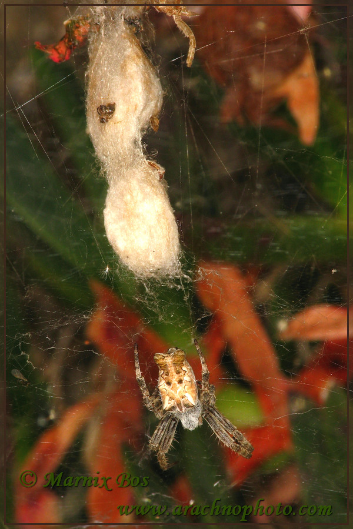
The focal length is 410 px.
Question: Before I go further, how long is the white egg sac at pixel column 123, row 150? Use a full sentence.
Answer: The maximum extent of the white egg sac at pixel column 123, row 150 is roughly 3.2 centimeters.

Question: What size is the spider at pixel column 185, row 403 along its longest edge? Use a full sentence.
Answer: Physically, the spider at pixel column 185, row 403 is about 2.0 centimeters in length.

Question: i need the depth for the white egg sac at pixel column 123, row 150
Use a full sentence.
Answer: The white egg sac at pixel column 123, row 150 has a depth from the camera of 4.9 centimeters.

